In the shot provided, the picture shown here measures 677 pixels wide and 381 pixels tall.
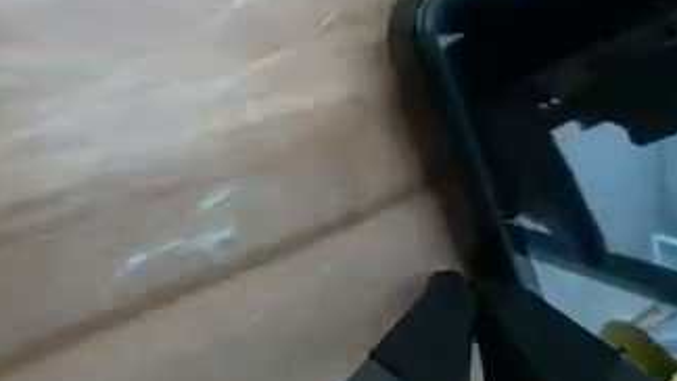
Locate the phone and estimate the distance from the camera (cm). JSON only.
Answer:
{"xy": [602, 122], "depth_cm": 10.6}

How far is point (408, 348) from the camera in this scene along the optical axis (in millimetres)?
77

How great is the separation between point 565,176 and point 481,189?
15mm

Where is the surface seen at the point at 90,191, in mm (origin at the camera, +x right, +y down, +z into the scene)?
(-30, 0, 86)

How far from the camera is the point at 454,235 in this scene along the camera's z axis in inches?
4.33

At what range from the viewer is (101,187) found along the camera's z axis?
0.09 m

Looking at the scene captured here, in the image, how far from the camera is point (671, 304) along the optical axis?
0.11m

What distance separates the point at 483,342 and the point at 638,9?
0.06 meters

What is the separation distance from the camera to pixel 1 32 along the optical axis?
79 mm

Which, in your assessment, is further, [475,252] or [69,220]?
[475,252]

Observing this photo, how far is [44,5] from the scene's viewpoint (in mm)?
81

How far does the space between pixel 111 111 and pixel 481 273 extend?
60 mm

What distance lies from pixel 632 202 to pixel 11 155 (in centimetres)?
9.1

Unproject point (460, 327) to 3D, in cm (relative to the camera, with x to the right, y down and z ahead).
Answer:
(1.5, 1.7, 8.2)

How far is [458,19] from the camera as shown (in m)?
0.10

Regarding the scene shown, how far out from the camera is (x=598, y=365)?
70 millimetres

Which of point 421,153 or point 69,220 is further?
point 421,153

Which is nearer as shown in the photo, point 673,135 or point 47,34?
point 47,34
